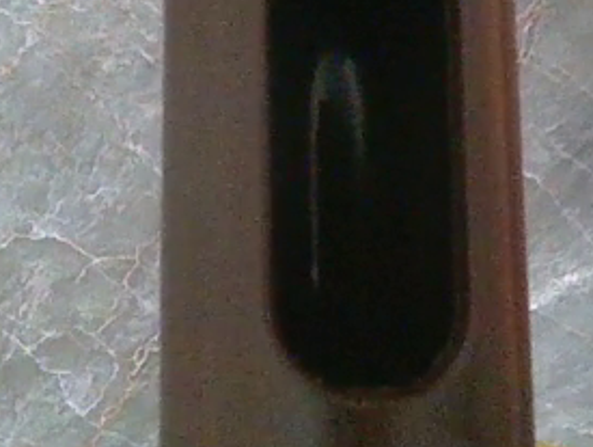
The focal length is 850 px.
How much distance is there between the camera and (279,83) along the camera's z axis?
0.055 m

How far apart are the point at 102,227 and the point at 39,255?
1.5cm

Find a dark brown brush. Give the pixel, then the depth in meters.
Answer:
(346, 186), 0.059 meters

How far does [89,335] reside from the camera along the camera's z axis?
17.9 centimetres

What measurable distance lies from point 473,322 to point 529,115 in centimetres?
10.9

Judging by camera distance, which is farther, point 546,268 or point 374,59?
point 546,268

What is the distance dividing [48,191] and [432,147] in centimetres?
12.7

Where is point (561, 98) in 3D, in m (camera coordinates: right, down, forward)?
(0.049, -0.023, 0.153)

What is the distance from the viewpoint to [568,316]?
0.167m

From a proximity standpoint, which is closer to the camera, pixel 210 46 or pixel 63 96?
pixel 210 46

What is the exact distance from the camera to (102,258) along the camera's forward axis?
0.567ft

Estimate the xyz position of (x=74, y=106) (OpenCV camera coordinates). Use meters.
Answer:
(-0.042, -0.022, 0.163)

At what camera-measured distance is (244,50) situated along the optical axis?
0.176 feet

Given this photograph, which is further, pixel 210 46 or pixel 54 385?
pixel 54 385

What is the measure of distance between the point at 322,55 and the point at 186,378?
2.4 cm

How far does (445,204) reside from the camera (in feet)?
0.182

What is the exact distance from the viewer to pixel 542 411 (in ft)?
0.573

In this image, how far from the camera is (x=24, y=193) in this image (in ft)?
0.557
